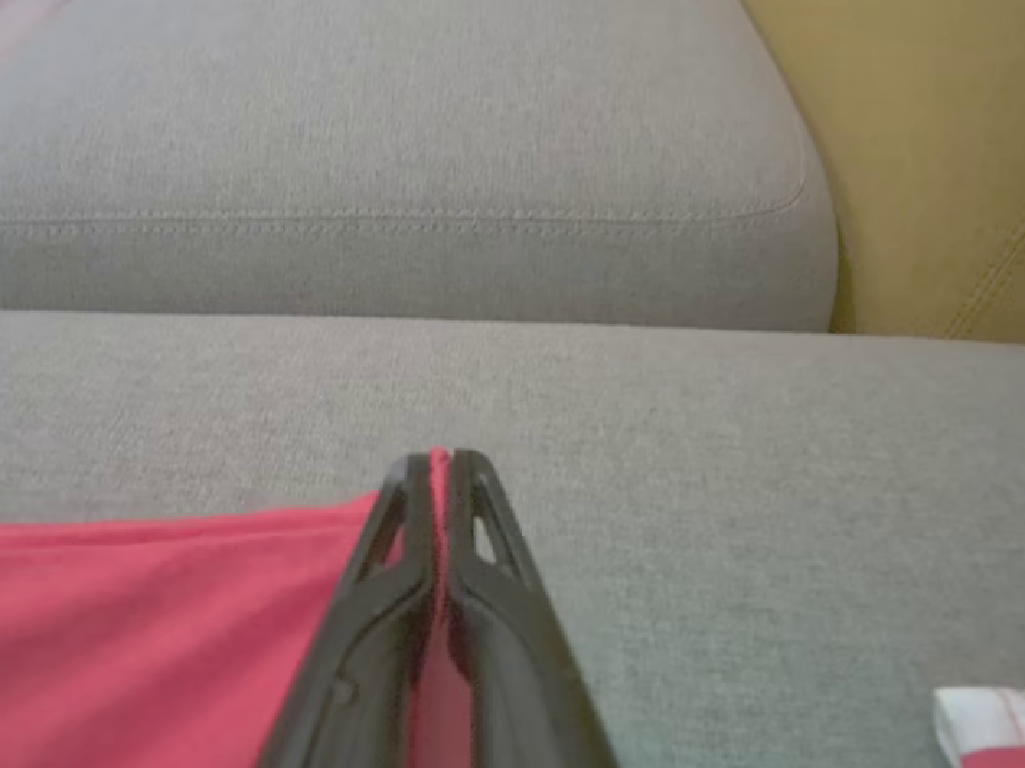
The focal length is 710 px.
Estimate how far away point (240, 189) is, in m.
0.37
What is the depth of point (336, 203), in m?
0.36
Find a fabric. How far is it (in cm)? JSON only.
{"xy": [401, 98], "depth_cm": 38.9}
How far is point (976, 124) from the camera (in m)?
0.31
